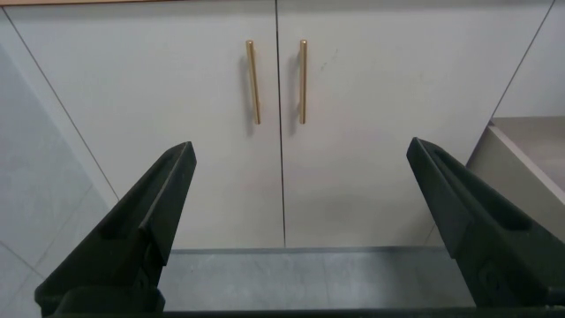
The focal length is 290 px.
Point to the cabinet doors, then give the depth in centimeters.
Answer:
(354, 132), 49.4 centimeters

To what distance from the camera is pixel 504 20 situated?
1.236ft

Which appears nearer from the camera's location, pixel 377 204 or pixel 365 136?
pixel 365 136

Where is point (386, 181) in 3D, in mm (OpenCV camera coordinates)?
(209, 38, 575)

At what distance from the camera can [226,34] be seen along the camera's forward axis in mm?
382

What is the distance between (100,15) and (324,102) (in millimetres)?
324

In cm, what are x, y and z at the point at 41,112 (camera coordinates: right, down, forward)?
(-39.0, -8.1, 47.1)

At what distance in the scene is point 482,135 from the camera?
53.2 cm

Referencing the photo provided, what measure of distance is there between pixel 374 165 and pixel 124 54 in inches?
17.63

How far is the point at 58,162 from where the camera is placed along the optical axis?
0.52 metres

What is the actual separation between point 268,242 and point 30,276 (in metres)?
0.45

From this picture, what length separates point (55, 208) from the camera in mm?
515

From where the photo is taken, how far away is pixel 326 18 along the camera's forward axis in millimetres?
370

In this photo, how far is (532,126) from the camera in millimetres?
494

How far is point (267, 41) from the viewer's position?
39.0 cm

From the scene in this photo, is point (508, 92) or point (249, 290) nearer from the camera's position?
point (508, 92)

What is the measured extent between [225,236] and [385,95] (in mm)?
474
